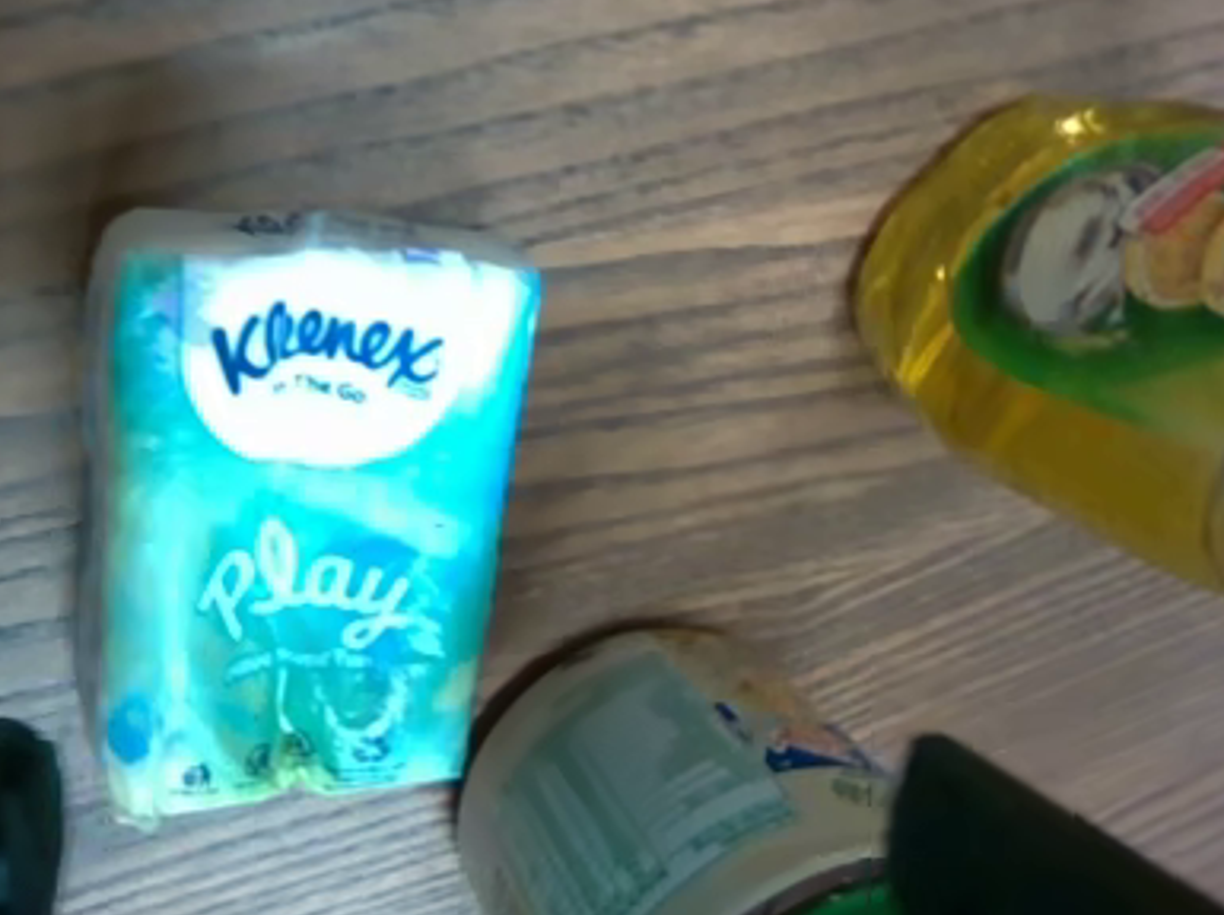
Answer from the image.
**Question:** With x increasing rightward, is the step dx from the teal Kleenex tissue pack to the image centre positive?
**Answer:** Yes

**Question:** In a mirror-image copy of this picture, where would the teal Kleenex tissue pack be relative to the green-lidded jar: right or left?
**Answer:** Right

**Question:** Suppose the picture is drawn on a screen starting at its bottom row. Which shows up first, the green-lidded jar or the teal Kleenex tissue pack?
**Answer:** The green-lidded jar

